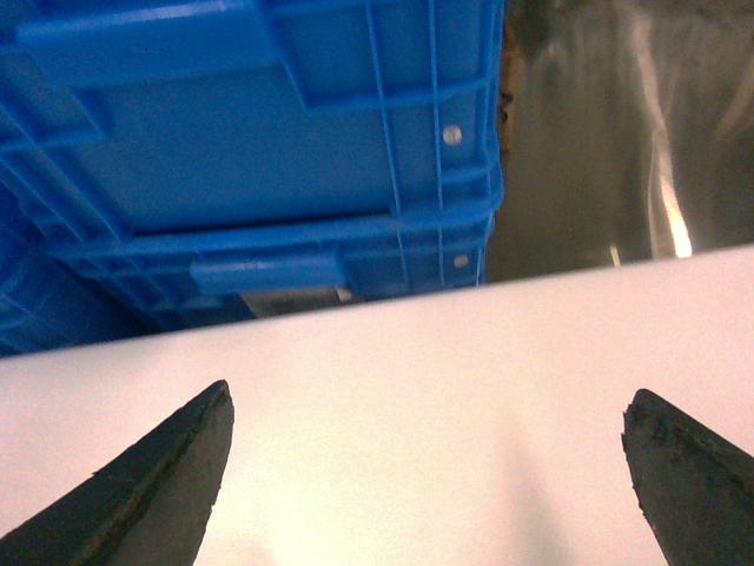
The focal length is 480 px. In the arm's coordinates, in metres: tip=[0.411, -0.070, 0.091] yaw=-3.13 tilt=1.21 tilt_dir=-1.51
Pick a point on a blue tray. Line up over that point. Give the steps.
Blue tray: pixel (260, 131)
Where the gripper would land: (454, 559)
Gap right in the image ≈ -0.084 m
Gap up in the image ≈ 0.178 m
Image right, in the arm's axes = (cos(yaw), sin(yaw)) = (cos(-3.13), sin(-3.13)) = (-1.000, -0.012)
Image up, in the arm's axes = (-sin(yaw), cos(yaw)) = (0.012, -1.000)
Move = gap right × image right + gap up × image up = -0.084 × (-1.000, -0.012) + 0.178 × (0.012, -1.000) = (0.086, -0.177) m
Goal = tip + move = (0.411, -0.070) + (0.086, -0.177) = (0.497, -0.247) m
Length of the move = √(0.086² + (-0.177)²) = 0.197 m
Already lined up (within 0.02 m)? 0.197 ≥ 0.02, so no
